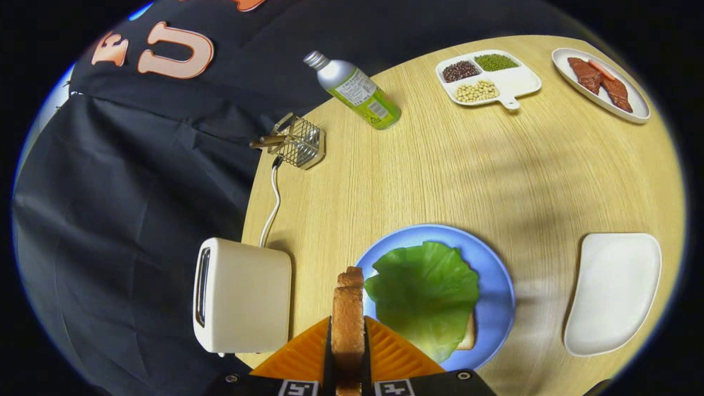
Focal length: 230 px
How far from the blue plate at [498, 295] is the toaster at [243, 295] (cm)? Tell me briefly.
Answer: About 35.0 cm.
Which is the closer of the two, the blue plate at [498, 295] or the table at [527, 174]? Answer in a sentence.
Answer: The blue plate is closest.
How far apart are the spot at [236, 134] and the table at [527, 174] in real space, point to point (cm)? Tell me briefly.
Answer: Roughly 105.4 cm.
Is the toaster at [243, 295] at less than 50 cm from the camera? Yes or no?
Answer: yes
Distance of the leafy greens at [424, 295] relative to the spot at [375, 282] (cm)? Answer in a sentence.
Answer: It comes to 6.6 cm.
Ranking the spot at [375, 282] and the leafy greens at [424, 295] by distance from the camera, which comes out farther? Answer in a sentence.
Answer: The spot at [375, 282] is deeper.
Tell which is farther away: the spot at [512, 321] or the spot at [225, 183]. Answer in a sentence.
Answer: The spot at [225, 183] sits farther back.
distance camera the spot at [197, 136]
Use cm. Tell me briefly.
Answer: About 82.9 cm.
